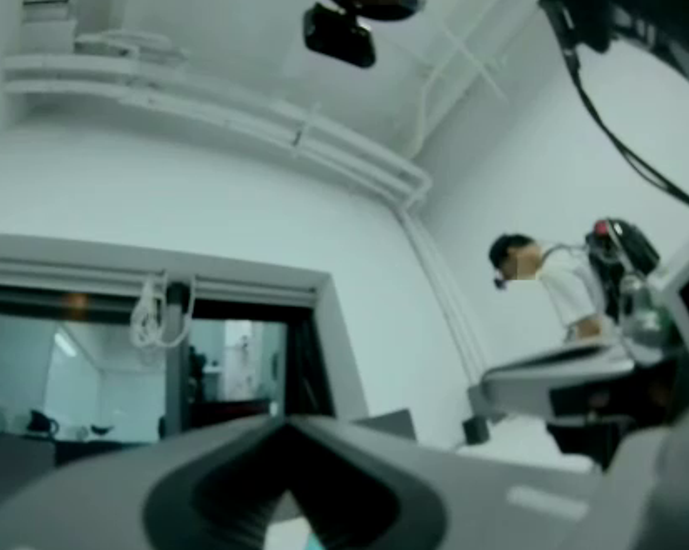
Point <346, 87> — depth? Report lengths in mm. About 2069 millimeters from the camera.
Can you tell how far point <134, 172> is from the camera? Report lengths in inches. 38.8 inches from the camera.
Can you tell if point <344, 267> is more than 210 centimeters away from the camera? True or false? false
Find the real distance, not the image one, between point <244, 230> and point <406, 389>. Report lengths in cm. roughly 117.7 centimeters
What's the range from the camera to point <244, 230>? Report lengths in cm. 120.2 centimeters from the camera.
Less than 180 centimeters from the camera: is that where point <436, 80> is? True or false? false
